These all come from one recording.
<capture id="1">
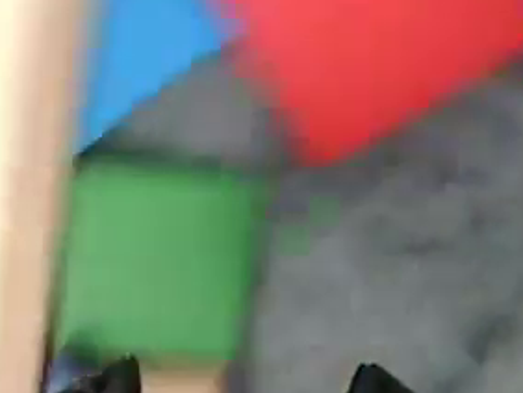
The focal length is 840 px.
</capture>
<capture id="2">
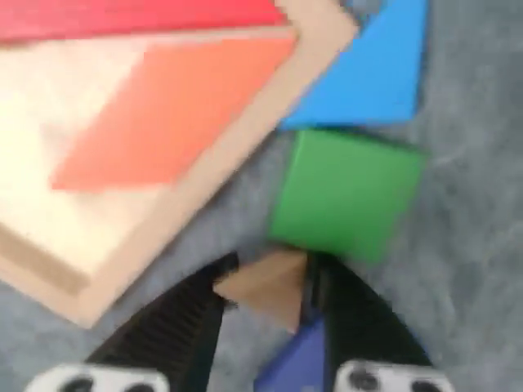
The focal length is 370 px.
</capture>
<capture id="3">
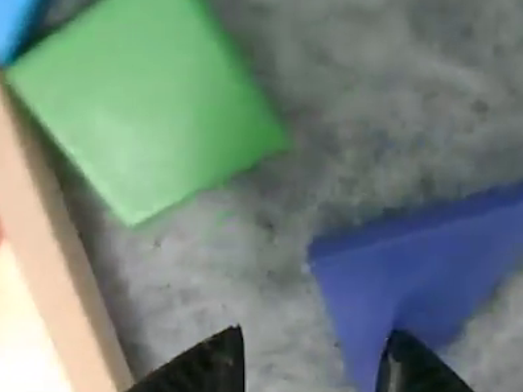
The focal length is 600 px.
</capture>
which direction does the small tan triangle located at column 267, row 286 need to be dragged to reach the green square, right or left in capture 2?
right

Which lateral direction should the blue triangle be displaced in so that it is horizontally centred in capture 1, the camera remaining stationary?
right

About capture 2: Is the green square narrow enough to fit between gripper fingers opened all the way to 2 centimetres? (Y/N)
N

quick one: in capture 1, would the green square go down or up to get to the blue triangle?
up

